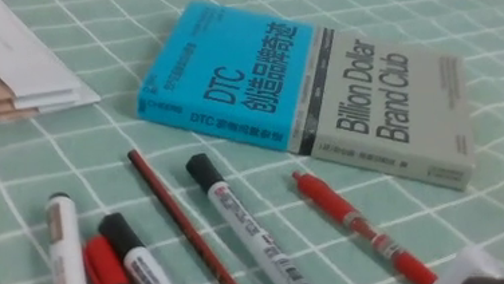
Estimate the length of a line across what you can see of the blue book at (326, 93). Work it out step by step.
Real size ≈ 21.1 cm
Endpoints: (157, 58), (469, 124)
Size in the image = √((469 − 157)² + (124 − 58)²) = 319 px
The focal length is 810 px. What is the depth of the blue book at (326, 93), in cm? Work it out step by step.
Depth = focal length × real size / size in the image = 810 × 21.1 / 319 = 53.6 cm
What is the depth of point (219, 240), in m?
0.427
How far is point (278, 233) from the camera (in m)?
0.442
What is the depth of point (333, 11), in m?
0.712
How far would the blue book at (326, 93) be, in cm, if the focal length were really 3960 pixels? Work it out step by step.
Depth = focal length × real size / size in the image = 3960 × 21.1 / 319 = 261.9 cm
